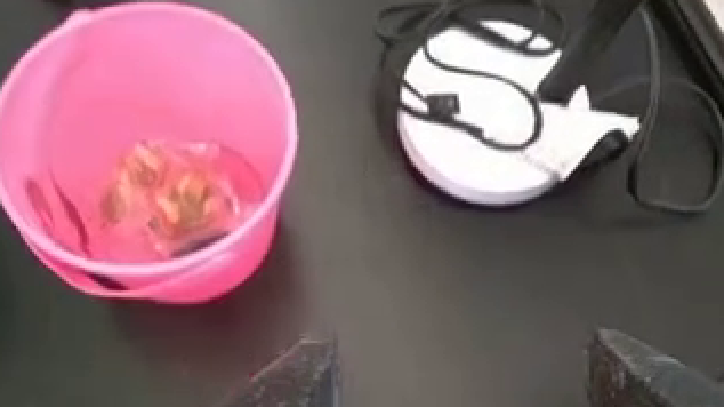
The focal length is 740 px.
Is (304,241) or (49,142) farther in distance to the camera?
(304,241)

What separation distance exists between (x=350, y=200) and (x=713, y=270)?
0.240 metres

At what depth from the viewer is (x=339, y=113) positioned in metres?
0.502

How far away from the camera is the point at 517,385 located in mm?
434

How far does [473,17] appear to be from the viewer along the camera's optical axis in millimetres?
494

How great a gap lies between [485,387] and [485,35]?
224 millimetres

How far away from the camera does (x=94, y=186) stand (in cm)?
42.9

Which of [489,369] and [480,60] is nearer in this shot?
[489,369]

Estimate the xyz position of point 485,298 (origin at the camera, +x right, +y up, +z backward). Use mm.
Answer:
(77, -59, -455)

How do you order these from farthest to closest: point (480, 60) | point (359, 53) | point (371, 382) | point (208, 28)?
point (359, 53), point (480, 60), point (371, 382), point (208, 28)

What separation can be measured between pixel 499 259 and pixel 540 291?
3.2 cm

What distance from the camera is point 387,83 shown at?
48.6 cm

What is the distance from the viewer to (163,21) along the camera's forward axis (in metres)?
0.394

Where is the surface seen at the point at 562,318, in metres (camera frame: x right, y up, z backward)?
(0.125, -0.072, -0.452)

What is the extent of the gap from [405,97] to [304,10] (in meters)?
0.115

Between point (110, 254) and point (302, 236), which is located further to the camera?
point (302, 236)

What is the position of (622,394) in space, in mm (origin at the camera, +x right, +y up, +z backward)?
(33, -24, -90)

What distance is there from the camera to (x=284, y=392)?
0.084 meters

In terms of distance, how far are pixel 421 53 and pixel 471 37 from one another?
0.119 ft

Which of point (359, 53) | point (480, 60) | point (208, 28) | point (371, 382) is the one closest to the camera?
point (208, 28)

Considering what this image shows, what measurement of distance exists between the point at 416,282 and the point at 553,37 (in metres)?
0.187

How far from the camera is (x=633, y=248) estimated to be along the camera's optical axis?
472 millimetres

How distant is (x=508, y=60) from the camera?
48.0 centimetres
